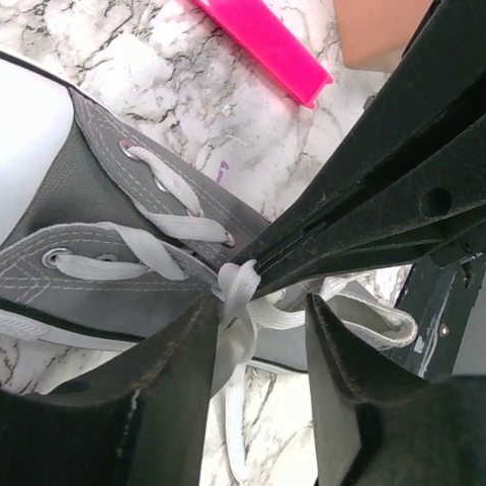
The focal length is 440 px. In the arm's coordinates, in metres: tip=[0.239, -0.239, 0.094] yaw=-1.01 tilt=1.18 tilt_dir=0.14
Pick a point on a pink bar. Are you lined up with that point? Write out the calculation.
Pink bar: pixel (263, 37)
Where the gripper would land if lowered vertically: (142, 305)
Offset right in the picture ≈ 0.057 m
Offset up in the picture ≈ 0.152 m
Picture right, in the arm's axes = (cos(yaw), sin(yaw)) = (cos(-1.01), sin(-1.01)) = (0.532, -0.847)
Picture up, in the arm's axes = (-sin(yaw), cos(yaw)) = (0.847, 0.532)
Move = offset right · picture right + offset up · picture up = 0.057 · (0.532, -0.847) + 0.152 · (0.847, 0.532) = (0.159, 0.033) m
Target = tip + move = (0.239, -0.239) + (0.159, 0.033) = (0.398, -0.206) m
Length of the move = √(0.159² + 0.033²) = 0.162 m
Lined up (within 0.02 m)? 0.162 ≥ 0.02, so no
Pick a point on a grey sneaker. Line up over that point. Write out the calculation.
Grey sneaker: pixel (36, 218)
Where the gripper would land if lowered vertically: (142, 305)
Offset right in the picture ≈ -0.061 m
Offset up in the picture ≈ 0.025 m
Picture right, in the arm's axes = (cos(yaw), sin(yaw)) = (cos(-1.01), sin(-1.01)) = (0.532, -0.847)
Picture up, in the arm's axes = (-sin(yaw), cos(yaw)) = (0.847, 0.532)
Move = offset right · picture right + offset up · picture up = -0.061 · (0.532, -0.847) + 0.025 · (0.847, 0.532) = (-0.011, 0.065) m
Target = tip + move = (0.239, -0.239) + (-0.011, 0.065) = (0.228, -0.174) m
Length of the move = √((-0.011)² + 0.065²) = 0.066 m
Lined up to begin with (within 0.02 m)? 0.066 ≥ 0.02, so no
